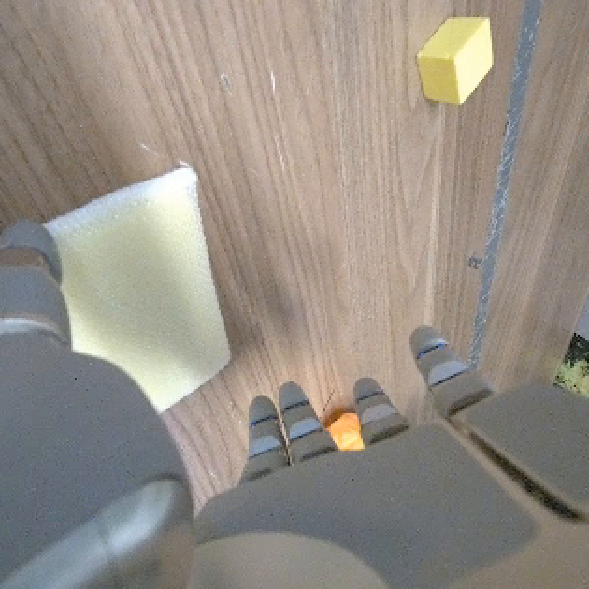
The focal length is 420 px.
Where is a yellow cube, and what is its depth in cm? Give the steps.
Position in the image: (455, 58)
Edges: (417, 61), (492, 61)
Size in the image = 492 − 417 = 75 px
Real size ≈ 3.8 cm
Distance = focal length × real size / size in the image = 420 × 3.8 / 75 = 21.3 cm
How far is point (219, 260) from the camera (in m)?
0.22
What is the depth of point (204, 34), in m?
0.16
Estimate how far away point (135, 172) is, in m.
0.17
